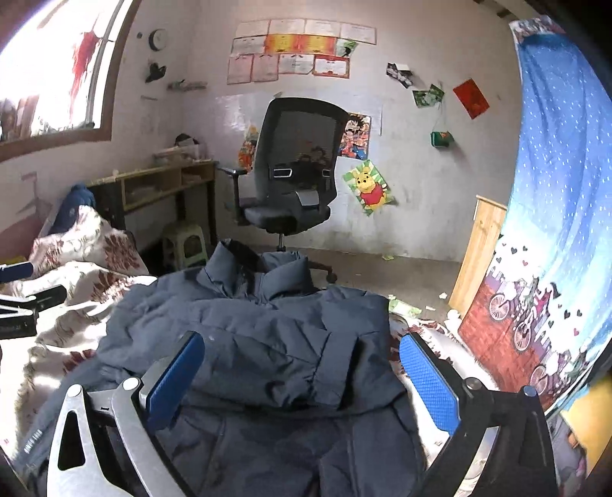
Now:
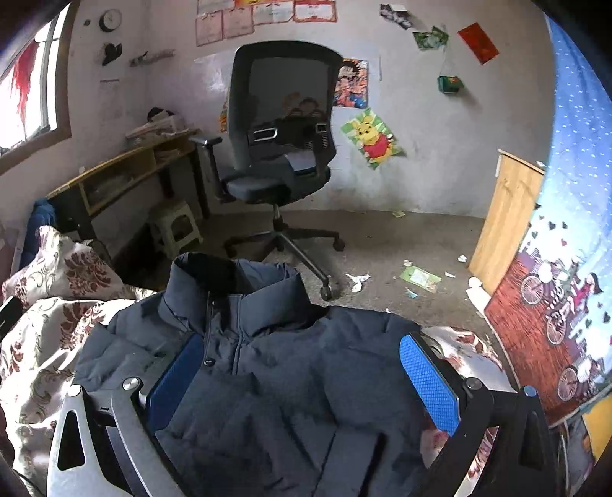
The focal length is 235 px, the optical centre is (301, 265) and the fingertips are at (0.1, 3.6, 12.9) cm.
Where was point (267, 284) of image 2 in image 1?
[283, 264]
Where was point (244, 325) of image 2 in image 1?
[263, 292]
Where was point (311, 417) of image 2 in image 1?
[313, 326]
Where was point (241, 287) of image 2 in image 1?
[262, 270]
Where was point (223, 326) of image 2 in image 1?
[248, 292]
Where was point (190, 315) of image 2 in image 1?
[225, 280]
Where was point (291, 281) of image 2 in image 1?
[301, 261]
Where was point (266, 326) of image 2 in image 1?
[280, 292]
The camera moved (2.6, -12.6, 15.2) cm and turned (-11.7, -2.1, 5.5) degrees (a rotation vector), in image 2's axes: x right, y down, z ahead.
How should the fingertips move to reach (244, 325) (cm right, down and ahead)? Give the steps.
Same point in image 1: (263, 292)
Lens distortion: small
Corrected for the turn = (263, 292) rotated by (11.7, 2.1, -5.5) degrees = (272, 247)
Disparity in y = 247 - 325 = -78 px
Pixels from centre = 247 - 265 = -18 px
Depth = (focal length · move down - pixels from centre · move ahead) / disparity = (235 · (-12.6) - (-18) · 15.2) / (-78) = (-2961 - (-273.6)) / (-78) = -2687.4 / (-78) = 34.5 cm
Right of the camera ≈ -8.9 cm
Down from the camera ≈ 9.3 cm
Offset = (right, down, depth) - fingertips = (-8.9, 9.3, 34.5) - (0.1, 3.6, 12.9) = (-9.0, 5.7, 21.6) cm
Between the fingers? no
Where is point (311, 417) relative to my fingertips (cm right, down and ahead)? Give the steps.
Same point in image 1: (313, 326)
Lens distortion: too large to triangulate
Depth by eye ≈ 18.9 cm
Right of the camera ≈ 0.9 cm
Down from the camera ≈ 14.5 cm
Offset = (right, down, depth) - fingertips = (0.9, 14.5, 18.9) - (0.1, 3.6, 12.9) = (0.8, 10.9, 6.0) cm
Between the fingers? no
